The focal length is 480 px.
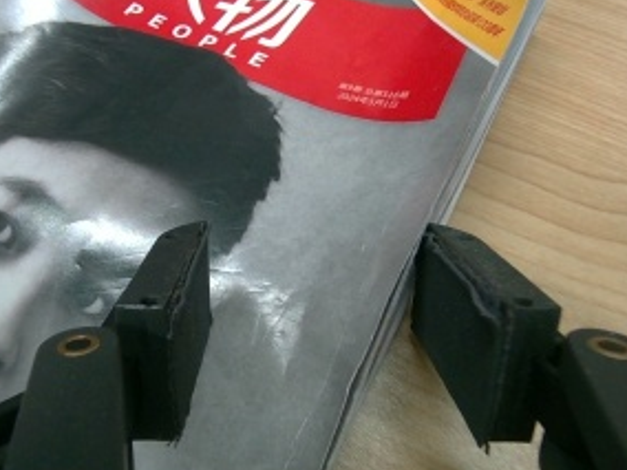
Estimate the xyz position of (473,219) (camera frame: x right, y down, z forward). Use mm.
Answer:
(41, -4, 130)

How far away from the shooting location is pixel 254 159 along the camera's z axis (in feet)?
0.356

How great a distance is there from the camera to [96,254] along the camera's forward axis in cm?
9.6

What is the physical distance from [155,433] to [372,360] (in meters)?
0.043

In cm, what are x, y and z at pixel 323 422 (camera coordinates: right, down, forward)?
(0.2, 3.4, 8.7)

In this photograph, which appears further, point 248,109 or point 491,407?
point 248,109

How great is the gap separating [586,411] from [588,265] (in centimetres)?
7.6

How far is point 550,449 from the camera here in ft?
0.223

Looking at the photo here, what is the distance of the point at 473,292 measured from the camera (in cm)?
7.5

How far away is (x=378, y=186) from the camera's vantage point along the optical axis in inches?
4.16

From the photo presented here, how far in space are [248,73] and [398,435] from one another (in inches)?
3.72

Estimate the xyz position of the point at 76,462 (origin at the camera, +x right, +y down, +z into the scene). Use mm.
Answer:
(-23, 22, 44)

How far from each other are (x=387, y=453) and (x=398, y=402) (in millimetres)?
11

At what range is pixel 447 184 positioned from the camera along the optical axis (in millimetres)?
106

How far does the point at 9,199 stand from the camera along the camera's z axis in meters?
0.101

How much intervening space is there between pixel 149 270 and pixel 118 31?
9.0cm

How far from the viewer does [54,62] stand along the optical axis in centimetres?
12.4

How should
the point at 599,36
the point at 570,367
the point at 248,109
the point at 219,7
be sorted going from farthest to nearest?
the point at 599,36, the point at 219,7, the point at 248,109, the point at 570,367

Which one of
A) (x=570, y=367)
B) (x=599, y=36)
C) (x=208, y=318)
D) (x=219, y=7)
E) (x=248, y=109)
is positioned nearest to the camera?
(x=570, y=367)

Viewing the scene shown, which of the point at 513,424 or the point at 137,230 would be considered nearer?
the point at 513,424

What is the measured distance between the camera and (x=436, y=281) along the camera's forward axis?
0.086 m

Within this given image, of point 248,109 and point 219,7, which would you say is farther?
point 219,7

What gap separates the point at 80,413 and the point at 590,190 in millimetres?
133
